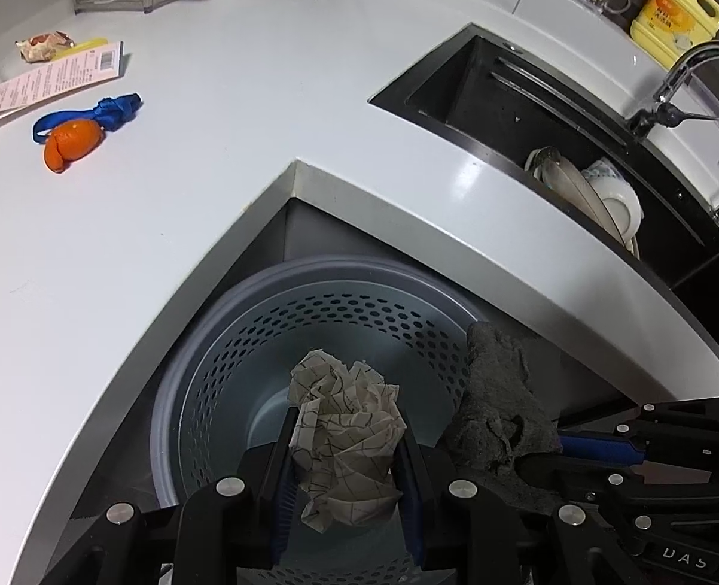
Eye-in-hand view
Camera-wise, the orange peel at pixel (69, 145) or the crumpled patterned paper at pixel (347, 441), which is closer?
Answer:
The crumpled patterned paper.
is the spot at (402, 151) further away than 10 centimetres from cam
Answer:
Yes.
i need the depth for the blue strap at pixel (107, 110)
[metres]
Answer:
~0.192 metres.
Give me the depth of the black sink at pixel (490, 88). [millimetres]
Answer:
~527 millimetres.
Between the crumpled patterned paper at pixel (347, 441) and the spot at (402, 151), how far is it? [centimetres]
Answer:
~20.7 centimetres.
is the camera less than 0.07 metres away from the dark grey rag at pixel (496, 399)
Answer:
No.
